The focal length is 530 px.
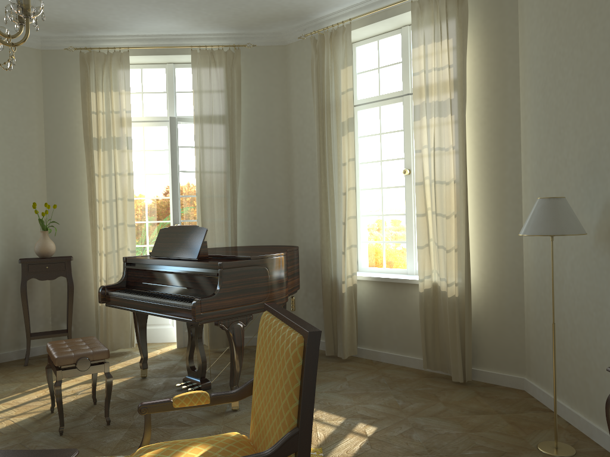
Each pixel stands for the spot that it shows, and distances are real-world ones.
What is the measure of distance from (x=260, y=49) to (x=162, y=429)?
4.27 meters

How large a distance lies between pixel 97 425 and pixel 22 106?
385cm

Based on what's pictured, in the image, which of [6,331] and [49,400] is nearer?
[49,400]

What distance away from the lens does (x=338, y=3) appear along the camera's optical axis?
525 centimetres

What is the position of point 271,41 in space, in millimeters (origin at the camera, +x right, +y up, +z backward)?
(-388, 2162, -6096)

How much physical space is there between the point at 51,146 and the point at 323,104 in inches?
125

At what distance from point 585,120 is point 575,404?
6.27ft

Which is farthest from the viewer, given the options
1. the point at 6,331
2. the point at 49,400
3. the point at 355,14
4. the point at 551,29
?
the point at 6,331

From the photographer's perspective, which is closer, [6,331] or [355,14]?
[355,14]

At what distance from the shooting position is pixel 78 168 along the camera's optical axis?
6095mm

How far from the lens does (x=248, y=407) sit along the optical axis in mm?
4125

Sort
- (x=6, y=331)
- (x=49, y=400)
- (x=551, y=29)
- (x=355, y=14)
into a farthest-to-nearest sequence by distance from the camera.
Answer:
(x=6, y=331) > (x=355, y=14) > (x=49, y=400) > (x=551, y=29)

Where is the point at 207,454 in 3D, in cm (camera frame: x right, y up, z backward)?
(-37, -85, -198)

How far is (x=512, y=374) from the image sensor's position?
14.6ft

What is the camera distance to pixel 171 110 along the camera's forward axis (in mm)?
6398

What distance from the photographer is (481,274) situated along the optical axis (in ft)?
15.1

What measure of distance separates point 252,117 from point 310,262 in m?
1.81

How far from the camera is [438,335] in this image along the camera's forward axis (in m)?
4.81

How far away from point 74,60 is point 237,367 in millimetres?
4203

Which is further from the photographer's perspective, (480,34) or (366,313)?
(366,313)

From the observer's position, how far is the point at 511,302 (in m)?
4.42

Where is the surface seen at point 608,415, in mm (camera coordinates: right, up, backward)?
(1323, -817, -2303)

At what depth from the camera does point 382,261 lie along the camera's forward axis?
5.69 meters
